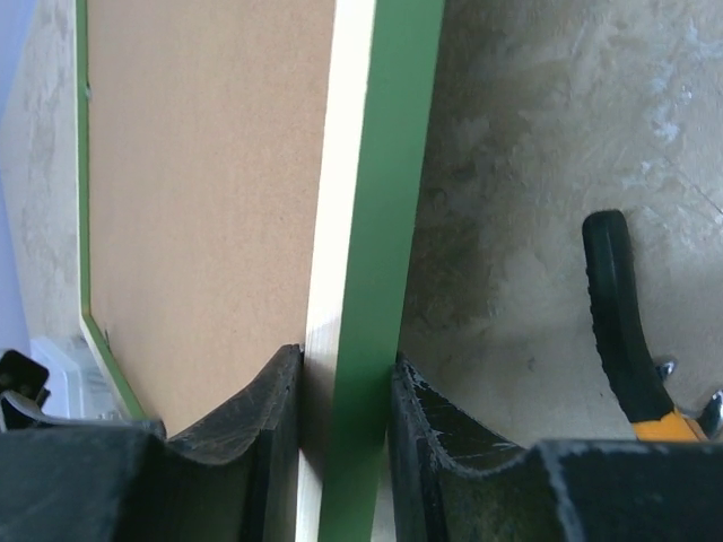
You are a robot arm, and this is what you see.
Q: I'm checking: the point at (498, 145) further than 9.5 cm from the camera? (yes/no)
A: yes
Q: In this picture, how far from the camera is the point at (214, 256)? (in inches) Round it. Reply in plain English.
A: From where the picture was taken, the point at (214, 256) is about 8 in away.
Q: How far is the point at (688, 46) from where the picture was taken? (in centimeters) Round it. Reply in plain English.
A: The range from the camera to the point at (688, 46) is 14 cm.
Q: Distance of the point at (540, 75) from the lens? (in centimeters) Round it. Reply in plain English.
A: Seen from the camera, the point at (540, 75) lies at a depth of 16 cm.
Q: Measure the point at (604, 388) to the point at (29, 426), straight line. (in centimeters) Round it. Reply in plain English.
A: Straight-line distance, the point at (604, 388) to the point at (29, 426): 32 cm.
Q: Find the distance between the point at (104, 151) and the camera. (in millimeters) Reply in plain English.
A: Looking through the camera, the point at (104, 151) is about 397 mm away.
